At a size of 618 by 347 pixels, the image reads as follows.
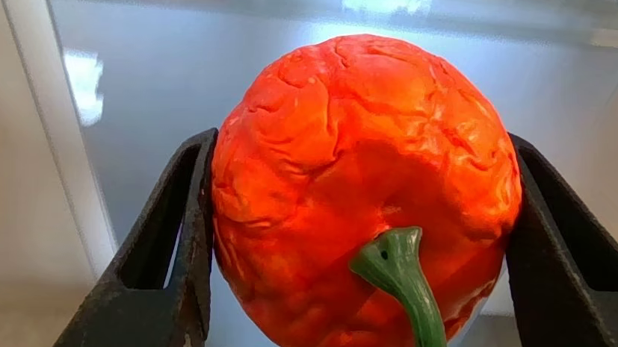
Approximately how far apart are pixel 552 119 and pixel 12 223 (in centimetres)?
86.7

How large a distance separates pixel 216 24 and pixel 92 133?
8.78 inches

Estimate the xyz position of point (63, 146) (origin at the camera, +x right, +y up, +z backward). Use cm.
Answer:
(-36.8, 4.1, -73.2)

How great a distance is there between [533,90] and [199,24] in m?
0.380

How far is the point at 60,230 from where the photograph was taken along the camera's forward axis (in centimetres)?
86.1

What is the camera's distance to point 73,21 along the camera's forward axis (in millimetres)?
504

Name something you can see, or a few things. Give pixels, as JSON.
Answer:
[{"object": "red pepper", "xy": [359, 188]}]

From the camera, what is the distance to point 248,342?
0.927 m

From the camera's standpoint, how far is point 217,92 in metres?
0.557

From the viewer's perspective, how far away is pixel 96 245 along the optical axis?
2.916 ft

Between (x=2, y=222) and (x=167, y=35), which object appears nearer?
(x=167, y=35)

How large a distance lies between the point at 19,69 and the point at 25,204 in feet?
0.890

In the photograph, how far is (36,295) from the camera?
99.9 centimetres

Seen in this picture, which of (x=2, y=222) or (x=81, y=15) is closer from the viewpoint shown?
(x=81, y=15)

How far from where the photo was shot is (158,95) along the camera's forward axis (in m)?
0.562

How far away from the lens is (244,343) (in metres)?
0.927

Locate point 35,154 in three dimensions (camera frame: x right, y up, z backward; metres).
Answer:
(-0.416, 0.029, -0.744)
